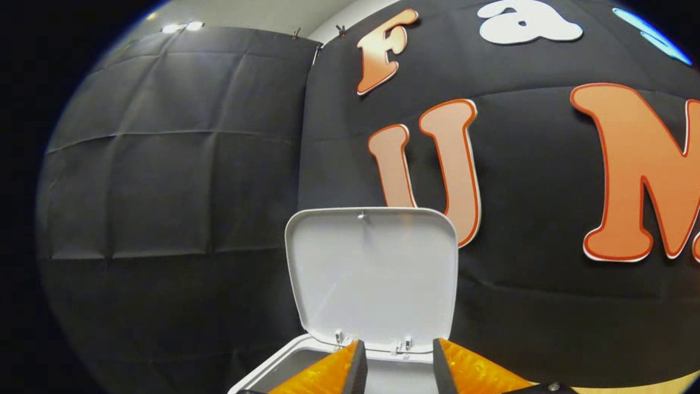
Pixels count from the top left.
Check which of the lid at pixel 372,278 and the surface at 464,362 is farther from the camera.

the lid at pixel 372,278

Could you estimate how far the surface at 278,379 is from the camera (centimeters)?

about 18.5 centimeters

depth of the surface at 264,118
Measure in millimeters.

about 794 millimeters

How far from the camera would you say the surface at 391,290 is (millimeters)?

about 245 millimeters

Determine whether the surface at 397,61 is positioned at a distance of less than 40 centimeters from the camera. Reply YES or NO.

NO

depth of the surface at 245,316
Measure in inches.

about 25.8 inches

